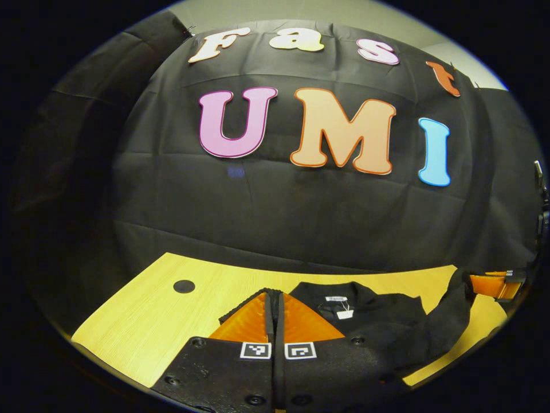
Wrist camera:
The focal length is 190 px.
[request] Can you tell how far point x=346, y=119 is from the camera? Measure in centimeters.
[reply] about 47.9 cm
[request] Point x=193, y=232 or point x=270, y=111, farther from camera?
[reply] point x=193, y=232
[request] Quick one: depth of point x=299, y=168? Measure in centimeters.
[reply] about 54.2 cm
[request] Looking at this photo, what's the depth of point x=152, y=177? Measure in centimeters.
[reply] about 59.9 cm
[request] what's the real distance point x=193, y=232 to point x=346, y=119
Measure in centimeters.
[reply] about 70.4 cm
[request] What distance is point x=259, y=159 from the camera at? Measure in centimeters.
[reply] about 55.7 cm
